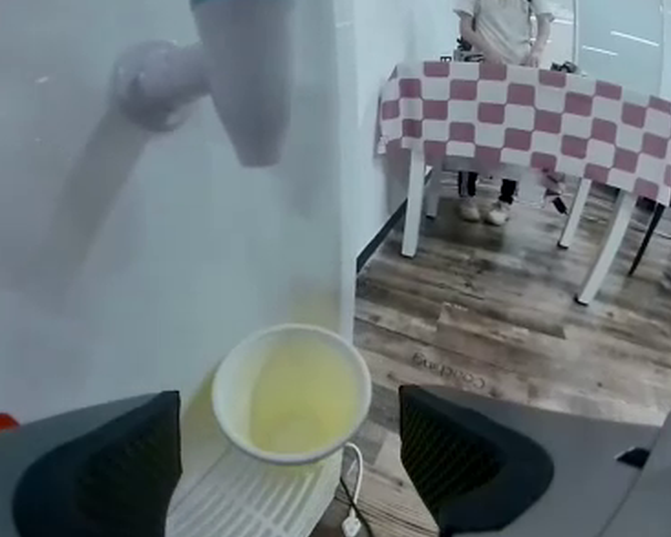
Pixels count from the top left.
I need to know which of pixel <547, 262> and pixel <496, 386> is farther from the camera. pixel <547, 262>
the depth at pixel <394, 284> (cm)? 100.1 centimeters
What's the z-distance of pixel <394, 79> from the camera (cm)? 79.1 centimeters
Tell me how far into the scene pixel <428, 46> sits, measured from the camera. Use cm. 120.4 centimeters
